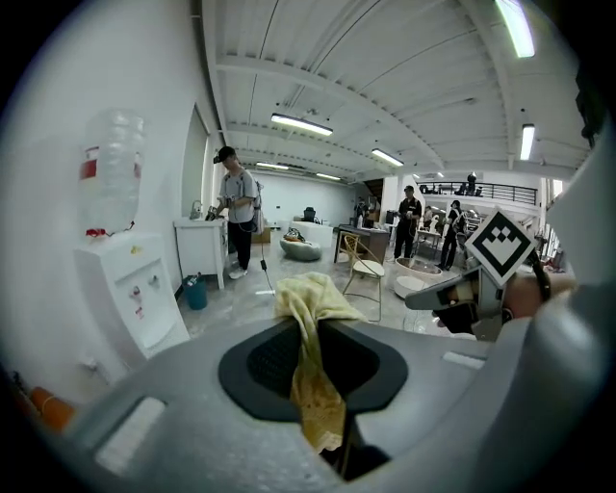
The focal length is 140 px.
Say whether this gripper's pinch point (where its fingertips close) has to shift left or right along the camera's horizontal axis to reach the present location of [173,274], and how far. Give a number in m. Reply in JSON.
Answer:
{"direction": "left", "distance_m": 1.332}

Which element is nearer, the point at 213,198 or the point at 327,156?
the point at 213,198

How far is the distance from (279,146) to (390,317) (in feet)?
15.62

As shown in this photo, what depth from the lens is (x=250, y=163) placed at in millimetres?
4893

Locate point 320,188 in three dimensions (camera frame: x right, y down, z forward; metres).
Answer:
(0.589, -2.228, 5.618)

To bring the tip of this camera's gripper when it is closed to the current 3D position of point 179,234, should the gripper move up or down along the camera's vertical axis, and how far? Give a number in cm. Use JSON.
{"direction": "up", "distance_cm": 14.6}

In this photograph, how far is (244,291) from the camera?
61.13 inches

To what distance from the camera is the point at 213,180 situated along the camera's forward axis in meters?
3.14

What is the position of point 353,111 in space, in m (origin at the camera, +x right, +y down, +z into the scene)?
(0.862, -2.364, 1.985)

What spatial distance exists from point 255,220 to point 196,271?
0.96 m

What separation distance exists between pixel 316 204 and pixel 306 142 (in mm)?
2714

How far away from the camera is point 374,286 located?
1902 millimetres

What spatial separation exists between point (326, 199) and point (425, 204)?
3952 millimetres

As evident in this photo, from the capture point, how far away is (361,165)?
4593 millimetres

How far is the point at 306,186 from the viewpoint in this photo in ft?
18.12

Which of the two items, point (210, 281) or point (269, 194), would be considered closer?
point (210, 281)

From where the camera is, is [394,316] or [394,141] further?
[394,141]

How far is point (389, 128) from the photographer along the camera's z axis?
2.26 metres

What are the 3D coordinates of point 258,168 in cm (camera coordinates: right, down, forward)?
(-181.5, -288.7, 512.3)

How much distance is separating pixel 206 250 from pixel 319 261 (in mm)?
1964

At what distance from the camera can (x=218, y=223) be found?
1.39 meters

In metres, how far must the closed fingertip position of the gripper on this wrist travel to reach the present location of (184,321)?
1.47

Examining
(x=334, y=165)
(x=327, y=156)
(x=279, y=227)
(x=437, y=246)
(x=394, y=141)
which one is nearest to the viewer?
(x=394, y=141)

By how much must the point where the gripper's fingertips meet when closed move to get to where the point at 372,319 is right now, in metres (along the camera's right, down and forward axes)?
(0.643, 0.678, 1.124)

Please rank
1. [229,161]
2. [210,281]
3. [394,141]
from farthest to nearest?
1. [394,141]
2. [210,281]
3. [229,161]

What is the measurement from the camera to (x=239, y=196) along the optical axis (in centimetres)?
158.3

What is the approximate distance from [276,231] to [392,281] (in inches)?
183.31
